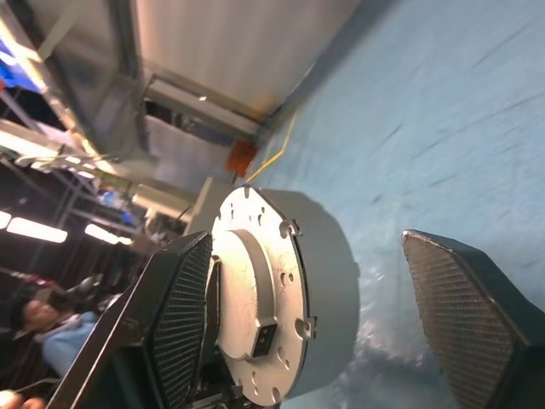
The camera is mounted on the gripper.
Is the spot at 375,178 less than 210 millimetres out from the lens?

No.

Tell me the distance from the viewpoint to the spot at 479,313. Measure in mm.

67

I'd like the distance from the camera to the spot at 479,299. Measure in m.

0.068

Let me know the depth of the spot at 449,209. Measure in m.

0.190

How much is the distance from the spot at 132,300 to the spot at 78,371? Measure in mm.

14

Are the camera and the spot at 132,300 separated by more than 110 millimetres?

No.

